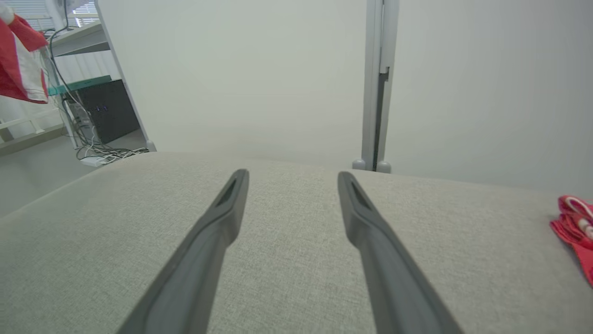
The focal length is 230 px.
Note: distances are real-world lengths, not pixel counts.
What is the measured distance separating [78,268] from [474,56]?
75.4 cm

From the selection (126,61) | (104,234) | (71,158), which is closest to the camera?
(104,234)

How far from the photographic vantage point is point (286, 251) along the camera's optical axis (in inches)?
9.51

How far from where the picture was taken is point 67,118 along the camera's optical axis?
5.478ft

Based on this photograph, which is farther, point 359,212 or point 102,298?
point 102,298

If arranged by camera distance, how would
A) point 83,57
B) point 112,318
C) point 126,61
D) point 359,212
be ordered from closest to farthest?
point 359,212 → point 112,318 → point 126,61 → point 83,57

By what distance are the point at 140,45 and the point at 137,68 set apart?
0.102m

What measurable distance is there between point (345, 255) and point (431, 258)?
83 mm

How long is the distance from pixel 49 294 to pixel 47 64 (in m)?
1.796

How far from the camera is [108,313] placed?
201mm

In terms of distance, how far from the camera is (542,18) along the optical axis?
15.65 inches

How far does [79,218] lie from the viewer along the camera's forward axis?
33.6 centimetres

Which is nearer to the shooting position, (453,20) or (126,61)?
(453,20)

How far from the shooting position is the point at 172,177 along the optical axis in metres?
0.428

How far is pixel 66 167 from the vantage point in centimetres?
151.9

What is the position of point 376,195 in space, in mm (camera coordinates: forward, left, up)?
(322, -115, -46)

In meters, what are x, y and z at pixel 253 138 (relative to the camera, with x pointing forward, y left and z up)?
(0.802, 0.149, 0.086)

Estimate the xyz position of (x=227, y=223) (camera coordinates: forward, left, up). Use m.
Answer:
(0.080, 0.024, -0.021)

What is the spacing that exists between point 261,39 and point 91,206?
553 mm

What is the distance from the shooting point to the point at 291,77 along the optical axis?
0.648 metres

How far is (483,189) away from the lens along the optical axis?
32.6 cm

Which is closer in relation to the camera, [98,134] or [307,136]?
[307,136]

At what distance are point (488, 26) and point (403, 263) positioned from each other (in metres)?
0.601
